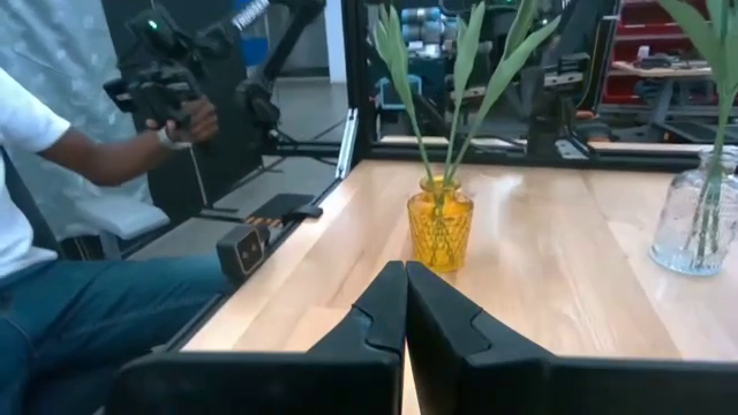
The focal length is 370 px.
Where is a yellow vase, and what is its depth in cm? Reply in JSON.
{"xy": [439, 208], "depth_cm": 40.4}
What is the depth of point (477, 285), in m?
0.40
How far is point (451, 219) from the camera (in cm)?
39.8
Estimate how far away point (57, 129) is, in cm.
69.8
